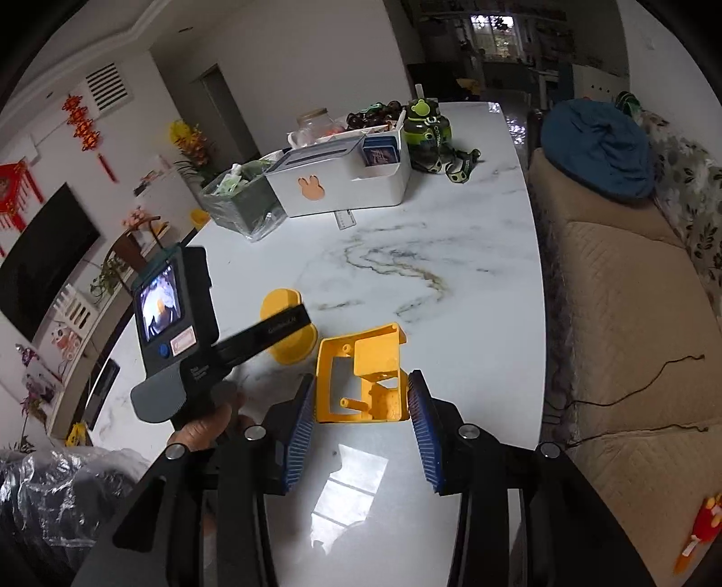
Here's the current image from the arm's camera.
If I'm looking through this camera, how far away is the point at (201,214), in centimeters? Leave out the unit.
241.5
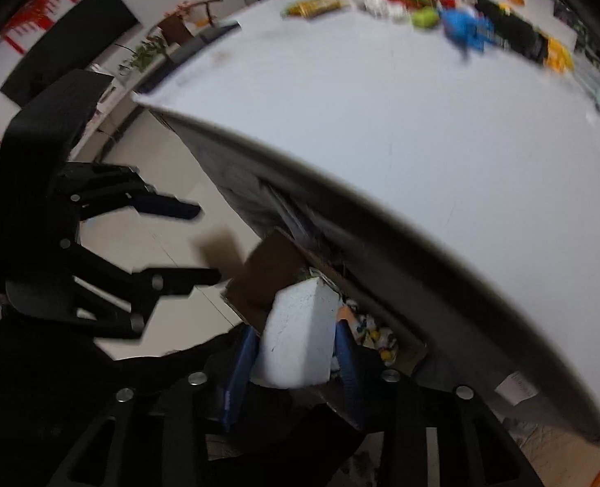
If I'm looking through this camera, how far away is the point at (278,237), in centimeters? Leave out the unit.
53.5
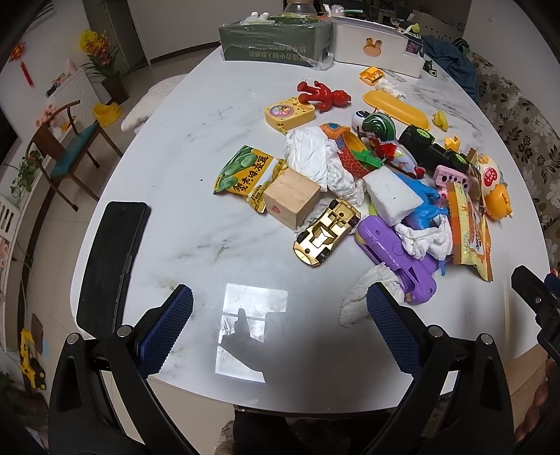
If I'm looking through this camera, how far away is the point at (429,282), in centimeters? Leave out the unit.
14.4
